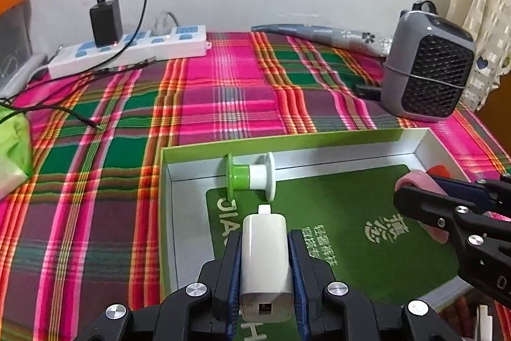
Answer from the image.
Question: If the camera were pointing due south, would the white charger block at (267, 295) be east or west of the power strip at (183, 41)?
Answer: West.

Question: If objects are stored in an array ordered by image column, with index 0 at the left, which gets the last index: the power strip at (183, 41) or the white charger block at (267, 295)?
Answer: The white charger block.

Question: If the two objects were actually the same size, which would look bigger in the image, the power strip at (183, 41) or the white charger block at (267, 295)?
Answer: The white charger block.

Question: Suppose the image is rotated 180 degrees. Which of the white charger block at (267, 295) or the power strip at (183, 41) would end up nearer the top edge?
Answer: The white charger block.

